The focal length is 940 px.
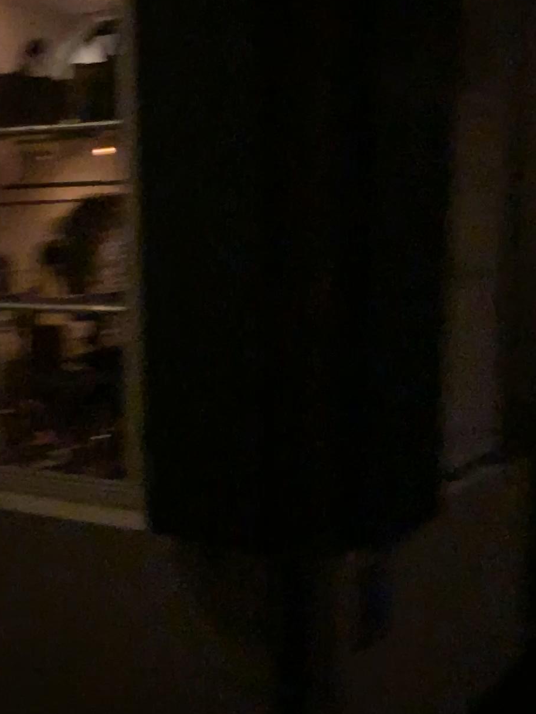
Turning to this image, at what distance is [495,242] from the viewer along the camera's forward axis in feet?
10.3

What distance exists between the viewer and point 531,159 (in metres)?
3.59

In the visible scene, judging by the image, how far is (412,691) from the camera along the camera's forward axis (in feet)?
8.22

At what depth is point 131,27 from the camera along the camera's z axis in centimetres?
218

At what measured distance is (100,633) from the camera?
97.5 inches

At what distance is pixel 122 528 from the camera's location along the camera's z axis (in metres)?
2.40

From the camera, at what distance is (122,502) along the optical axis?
2.48 metres

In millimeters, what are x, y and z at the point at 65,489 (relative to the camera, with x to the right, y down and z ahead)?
(-562, 367, 2589)

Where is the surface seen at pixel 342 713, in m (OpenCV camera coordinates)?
(0.17, 0.83, 2.21)

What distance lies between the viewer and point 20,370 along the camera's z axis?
2.85 meters

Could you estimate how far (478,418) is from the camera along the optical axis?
10.0 ft
